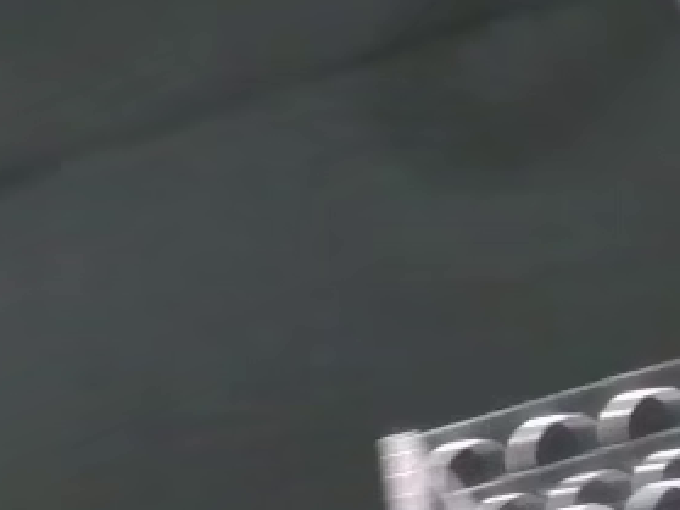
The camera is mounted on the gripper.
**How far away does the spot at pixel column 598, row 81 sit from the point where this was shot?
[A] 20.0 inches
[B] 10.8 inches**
A

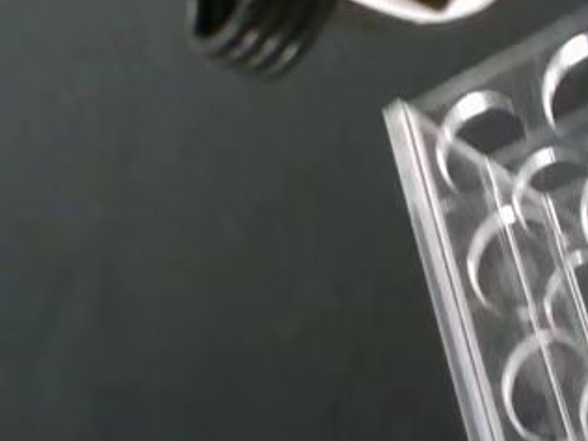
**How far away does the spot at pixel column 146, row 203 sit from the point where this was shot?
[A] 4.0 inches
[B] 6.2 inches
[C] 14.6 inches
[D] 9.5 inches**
C

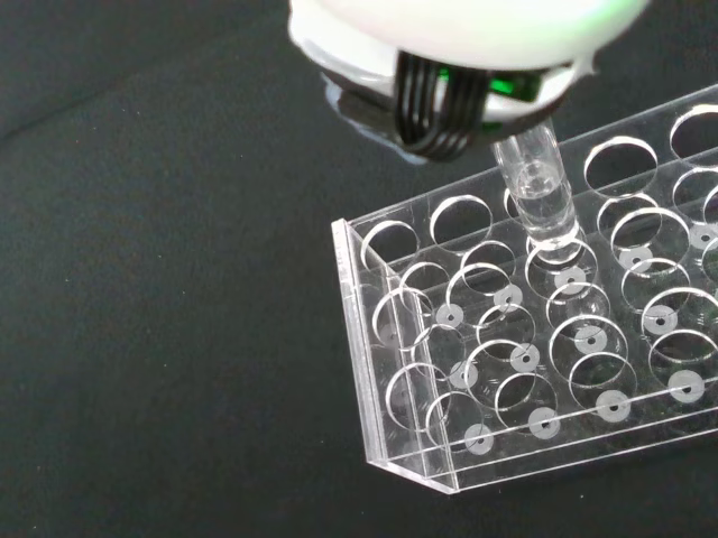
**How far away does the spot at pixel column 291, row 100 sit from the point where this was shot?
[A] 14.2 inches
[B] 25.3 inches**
A

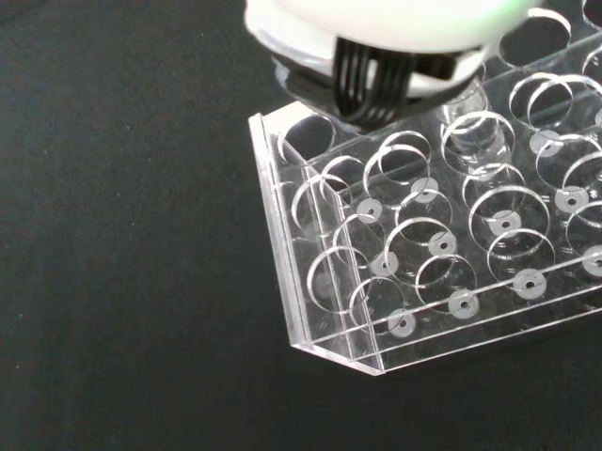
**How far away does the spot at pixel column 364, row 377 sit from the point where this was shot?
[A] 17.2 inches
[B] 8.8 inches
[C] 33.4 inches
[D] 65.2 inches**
B

